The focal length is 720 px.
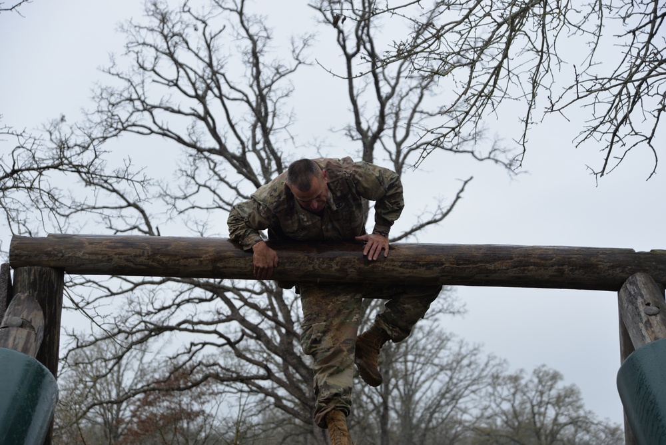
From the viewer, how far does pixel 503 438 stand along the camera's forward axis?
79.0ft

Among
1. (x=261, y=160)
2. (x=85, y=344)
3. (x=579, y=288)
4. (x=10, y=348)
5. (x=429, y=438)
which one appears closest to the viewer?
(x=10, y=348)

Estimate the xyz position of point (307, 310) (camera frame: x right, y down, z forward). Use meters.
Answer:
(-0.16, 0.54, 4.46)

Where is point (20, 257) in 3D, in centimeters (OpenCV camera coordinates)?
(-185, 21, 428)

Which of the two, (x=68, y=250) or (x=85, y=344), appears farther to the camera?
(x=85, y=344)

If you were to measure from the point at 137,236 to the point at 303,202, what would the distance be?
3.62 ft

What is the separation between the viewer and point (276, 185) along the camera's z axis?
4336 millimetres

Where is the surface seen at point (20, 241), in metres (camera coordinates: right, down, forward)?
(-1.86, 0.11, 4.30)

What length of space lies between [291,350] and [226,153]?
497cm

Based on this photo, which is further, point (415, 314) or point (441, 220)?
point (441, 220)

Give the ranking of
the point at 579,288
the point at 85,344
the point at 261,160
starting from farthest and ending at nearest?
the point at 261,160, the point at 85,344, the point at 579,288

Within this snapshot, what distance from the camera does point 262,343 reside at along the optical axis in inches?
655

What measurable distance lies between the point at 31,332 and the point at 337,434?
5.91ft

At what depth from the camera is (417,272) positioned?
14.5 feet

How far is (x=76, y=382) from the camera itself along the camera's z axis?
12.5 meters

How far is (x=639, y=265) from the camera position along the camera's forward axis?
175 inches

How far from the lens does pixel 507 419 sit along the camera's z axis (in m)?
24.0

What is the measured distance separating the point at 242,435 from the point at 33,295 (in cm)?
329

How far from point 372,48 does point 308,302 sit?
36.1ft

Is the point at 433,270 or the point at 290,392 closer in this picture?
the point at 433,270

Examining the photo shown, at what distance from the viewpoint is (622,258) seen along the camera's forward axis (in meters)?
4.45

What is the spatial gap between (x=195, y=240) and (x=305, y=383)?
38.6 ft

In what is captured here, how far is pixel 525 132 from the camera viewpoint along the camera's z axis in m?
6.07
